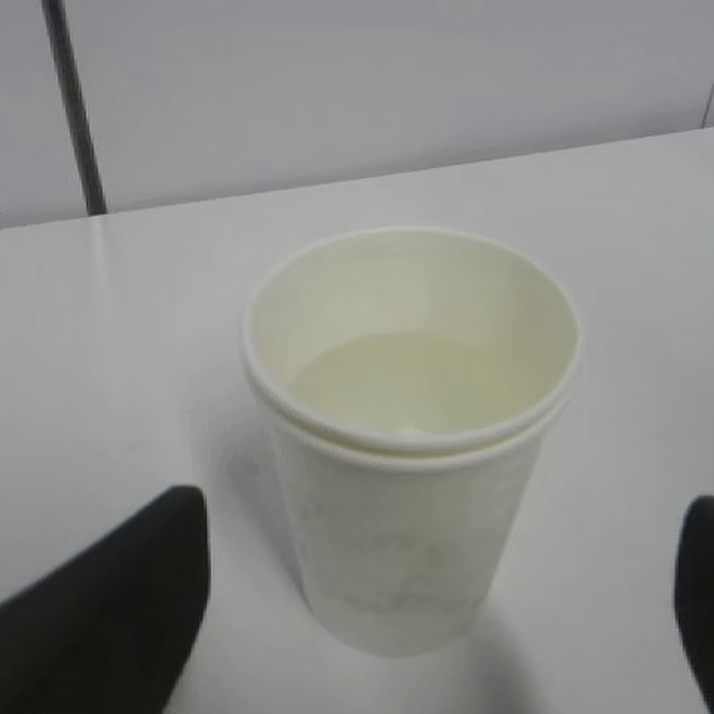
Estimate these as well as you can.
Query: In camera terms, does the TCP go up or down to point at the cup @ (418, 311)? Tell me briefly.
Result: Up, as the camera sees it.
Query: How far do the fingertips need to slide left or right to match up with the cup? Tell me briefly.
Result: Best guess: 7 mm to the left.
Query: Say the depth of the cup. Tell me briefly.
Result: Estimated at 179 mm.
